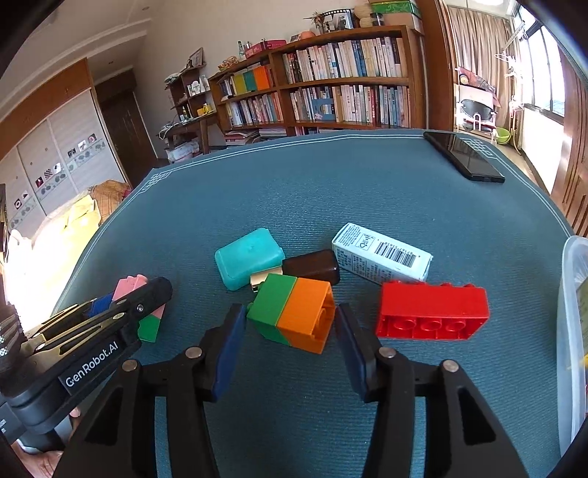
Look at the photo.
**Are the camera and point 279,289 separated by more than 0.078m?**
yes

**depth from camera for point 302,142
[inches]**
That's 14.5in.

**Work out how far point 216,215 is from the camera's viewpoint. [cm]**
Roughly 24.7cm from the viewpoint.

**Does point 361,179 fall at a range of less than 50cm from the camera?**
yes

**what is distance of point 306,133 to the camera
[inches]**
Roughly 50.8in.

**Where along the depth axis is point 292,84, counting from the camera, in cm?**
Roughly 106.0cm.

